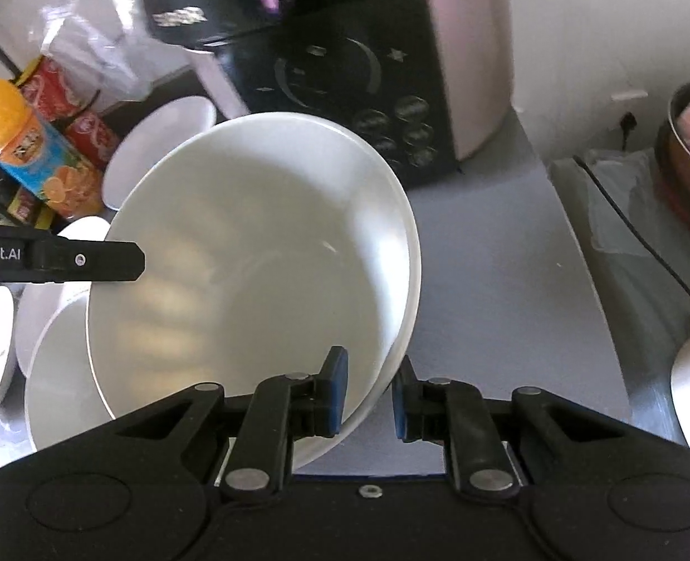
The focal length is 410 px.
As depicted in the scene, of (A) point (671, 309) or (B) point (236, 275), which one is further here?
(A) point (671, 309)

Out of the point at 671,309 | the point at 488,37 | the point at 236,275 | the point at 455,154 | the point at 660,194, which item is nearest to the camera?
the point at 236,275

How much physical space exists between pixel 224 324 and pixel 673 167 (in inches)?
24.35

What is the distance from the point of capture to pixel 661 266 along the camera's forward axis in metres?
0.46

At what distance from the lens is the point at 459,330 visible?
0.928 feet

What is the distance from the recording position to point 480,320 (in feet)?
0.92

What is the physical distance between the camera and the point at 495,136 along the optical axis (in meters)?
0.34

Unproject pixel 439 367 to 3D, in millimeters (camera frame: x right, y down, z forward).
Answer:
(65, 61, 276)

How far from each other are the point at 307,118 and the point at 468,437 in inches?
4.83

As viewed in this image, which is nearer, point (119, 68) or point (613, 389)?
point (613, 389)

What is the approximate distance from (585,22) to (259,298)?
2.021 ft

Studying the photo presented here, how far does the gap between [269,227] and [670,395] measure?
53.2cm

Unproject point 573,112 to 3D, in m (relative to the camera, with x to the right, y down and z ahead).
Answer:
(0.411, -0.300, 0.621)

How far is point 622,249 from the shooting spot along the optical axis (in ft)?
1.61

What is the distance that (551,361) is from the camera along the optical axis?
0.25 metres

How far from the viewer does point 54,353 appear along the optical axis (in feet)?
0.97

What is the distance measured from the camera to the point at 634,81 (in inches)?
21.34

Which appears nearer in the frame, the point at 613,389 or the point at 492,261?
the point at 613,389

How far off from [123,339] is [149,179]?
0.07 m

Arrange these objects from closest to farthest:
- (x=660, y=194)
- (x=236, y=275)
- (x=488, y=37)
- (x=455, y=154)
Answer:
1. (x=236, y=275)
2. (x=488, y=37)
3. (x=455, y=154)
4. (x=660, y=194)

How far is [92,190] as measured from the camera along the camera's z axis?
0.47m

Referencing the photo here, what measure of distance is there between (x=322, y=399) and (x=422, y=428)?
2.6 centimetres

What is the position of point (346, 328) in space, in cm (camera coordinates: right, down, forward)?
(0.1, 2.1, 18.2)
